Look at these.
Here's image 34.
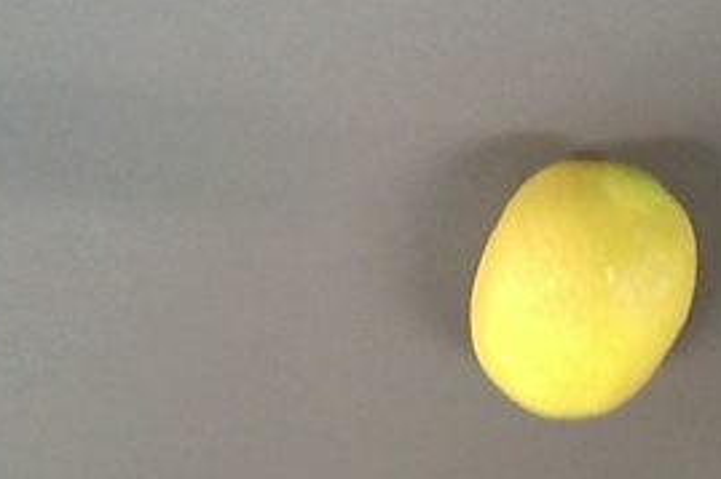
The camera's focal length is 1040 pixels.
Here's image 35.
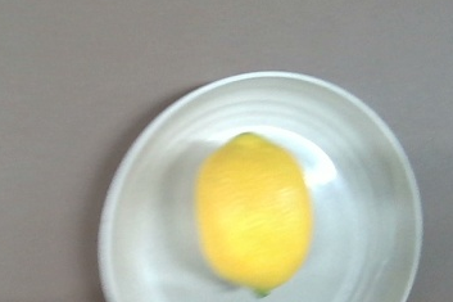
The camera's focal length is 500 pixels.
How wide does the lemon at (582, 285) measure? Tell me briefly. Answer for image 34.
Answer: Something like 6.1 centimeters.
